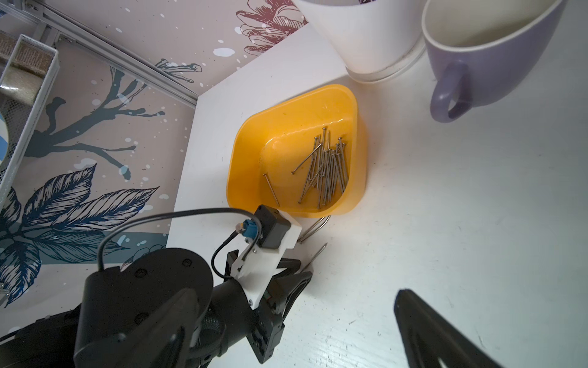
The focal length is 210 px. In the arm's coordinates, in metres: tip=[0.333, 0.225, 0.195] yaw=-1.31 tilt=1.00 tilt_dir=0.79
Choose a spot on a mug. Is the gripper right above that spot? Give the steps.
Mug: pixel (468, 62)
Where the gripper would land: (396, 279)
Gap right in the image ≈ 0.095 m
Gap up in the image ≈ 0.147 m
Image right, in the arm's axes = (cos(yaw), sin(yaw)) = (cos(-1.31), sin(-1.31)) = (0.258, -0.966)
Image up, in the arm's axes = (-sin(yaw), cos(yaw)) = (0.966, 0.258)
Move = gap right × image right + gap up × image up = 0.095 × (0.258, -0.966) + 0.147 × (0.966, 0.258) = (0.167, -0.054) m
Goal = tip + move = (0.333, 0.225) + (0.167, -0.054) = (0.500, 0.171) m
Length of the move = √(0.167² + (-0.054)²) = 0.176 m
Lined up (within 0.02 m)? 0.176 ≥ 0.02, so no
